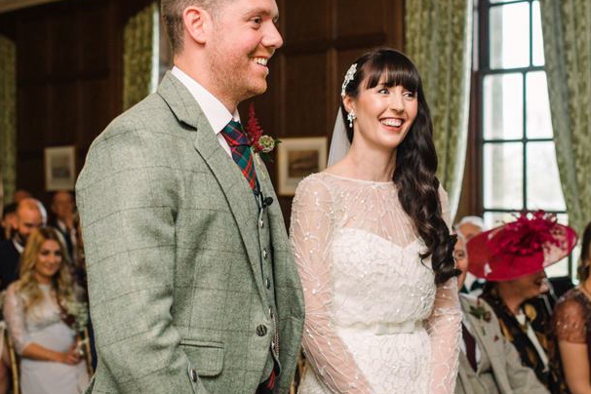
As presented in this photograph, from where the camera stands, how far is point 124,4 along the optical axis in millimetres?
9763

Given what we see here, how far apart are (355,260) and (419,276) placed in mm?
205

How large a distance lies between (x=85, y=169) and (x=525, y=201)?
5607mm

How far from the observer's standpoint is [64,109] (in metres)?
10.4

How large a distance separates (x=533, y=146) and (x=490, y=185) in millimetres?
470

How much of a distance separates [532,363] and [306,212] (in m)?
1.60

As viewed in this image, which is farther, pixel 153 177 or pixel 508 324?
pixel 508 324

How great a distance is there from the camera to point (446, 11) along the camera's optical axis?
7161mm

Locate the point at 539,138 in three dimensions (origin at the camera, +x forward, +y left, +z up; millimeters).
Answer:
(6874, -1797, 428)

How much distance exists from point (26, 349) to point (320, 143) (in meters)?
3.35

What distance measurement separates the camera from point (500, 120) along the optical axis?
23.3ft

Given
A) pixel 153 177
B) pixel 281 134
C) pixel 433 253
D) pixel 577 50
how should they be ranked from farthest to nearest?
pixel 281 134 → pixel 577 50 → pixel 433 253 → pixel 153 177

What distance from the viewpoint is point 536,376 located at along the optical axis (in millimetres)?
3869

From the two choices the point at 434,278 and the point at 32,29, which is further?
the point at 32,29

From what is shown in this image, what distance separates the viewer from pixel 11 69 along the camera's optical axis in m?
11.2

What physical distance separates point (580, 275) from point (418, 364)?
2.00 metres

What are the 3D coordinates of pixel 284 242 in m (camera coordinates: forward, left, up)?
(1.98, 0.02, -0.10)

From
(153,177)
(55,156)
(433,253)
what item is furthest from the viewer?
(55,156)

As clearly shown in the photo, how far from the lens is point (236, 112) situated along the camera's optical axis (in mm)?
1944

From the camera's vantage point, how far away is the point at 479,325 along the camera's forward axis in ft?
11.7

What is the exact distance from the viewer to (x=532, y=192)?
6.91 meters

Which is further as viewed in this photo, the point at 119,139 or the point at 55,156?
the point at 55,156

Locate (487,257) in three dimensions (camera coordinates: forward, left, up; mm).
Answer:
(4017, -820, -260)
